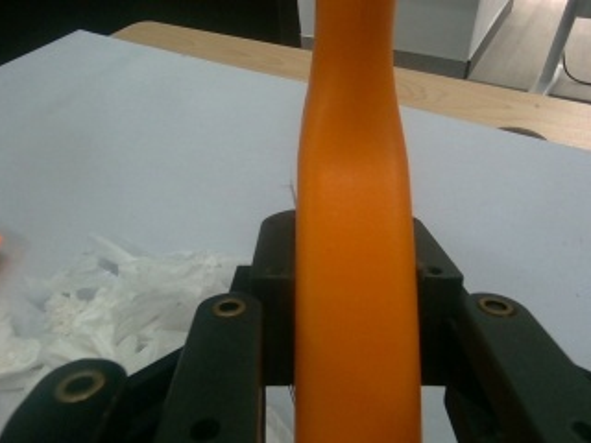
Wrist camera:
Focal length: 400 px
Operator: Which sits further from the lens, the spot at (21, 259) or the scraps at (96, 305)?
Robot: spot at (21, 259)
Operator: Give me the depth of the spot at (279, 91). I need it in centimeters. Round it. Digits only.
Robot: 37
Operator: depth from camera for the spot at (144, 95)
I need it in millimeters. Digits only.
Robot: 388
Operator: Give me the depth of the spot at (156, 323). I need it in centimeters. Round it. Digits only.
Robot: 18
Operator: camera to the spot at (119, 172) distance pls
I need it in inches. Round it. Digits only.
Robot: 12
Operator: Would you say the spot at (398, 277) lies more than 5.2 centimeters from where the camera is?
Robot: yes
